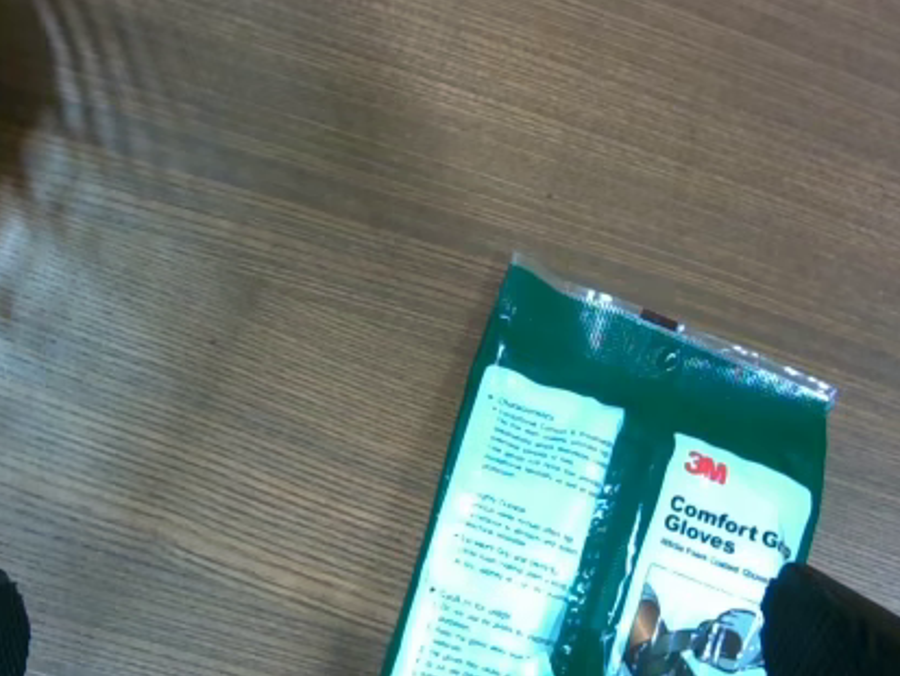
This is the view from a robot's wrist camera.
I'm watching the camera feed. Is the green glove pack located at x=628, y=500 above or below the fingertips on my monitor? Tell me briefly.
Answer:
In the photo, the green glove pack located at x=628, y=500 is above the fingertips.
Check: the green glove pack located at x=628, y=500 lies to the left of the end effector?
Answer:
Nope
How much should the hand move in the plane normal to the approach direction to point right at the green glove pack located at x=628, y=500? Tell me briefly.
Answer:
Go 7.9 centimetres right and 7.6 centimetres down.
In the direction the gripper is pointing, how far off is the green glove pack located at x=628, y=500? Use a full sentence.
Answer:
Projected onto the approach axis, the distance from the fingertips to the green glove pack located at x=628, y=500 comes to 12.4 centimetres.
